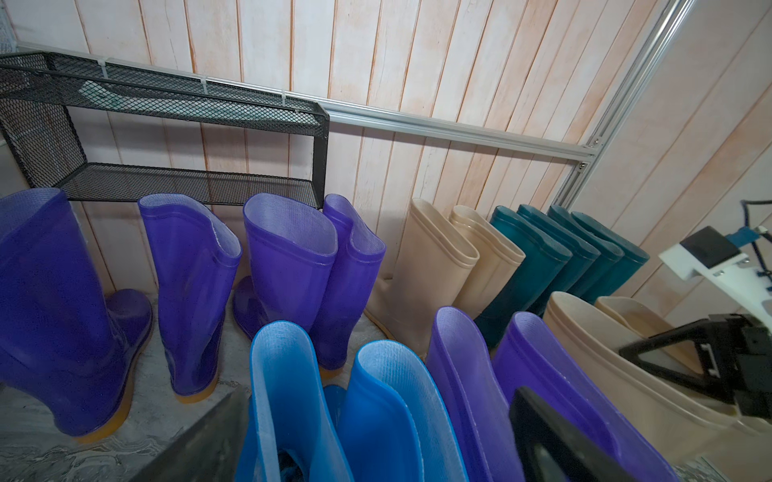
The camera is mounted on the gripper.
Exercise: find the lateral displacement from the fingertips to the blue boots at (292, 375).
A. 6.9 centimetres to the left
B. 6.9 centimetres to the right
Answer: A
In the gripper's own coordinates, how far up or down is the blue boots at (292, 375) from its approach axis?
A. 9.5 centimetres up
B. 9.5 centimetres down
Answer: B
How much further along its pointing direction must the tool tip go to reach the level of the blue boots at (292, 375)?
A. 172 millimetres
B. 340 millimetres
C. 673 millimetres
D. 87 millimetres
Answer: D
